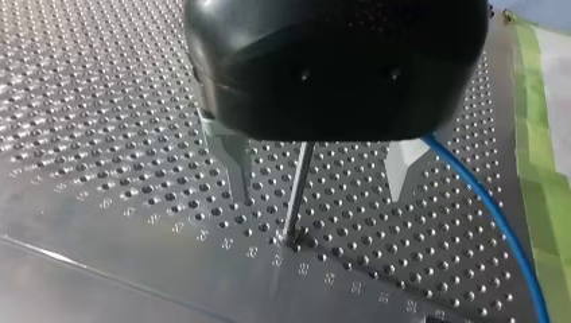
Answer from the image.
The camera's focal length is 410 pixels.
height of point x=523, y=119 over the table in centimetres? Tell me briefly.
It's 0.0 centimeters up.
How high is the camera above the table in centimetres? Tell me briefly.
The camera is at 25.5 centimeters.
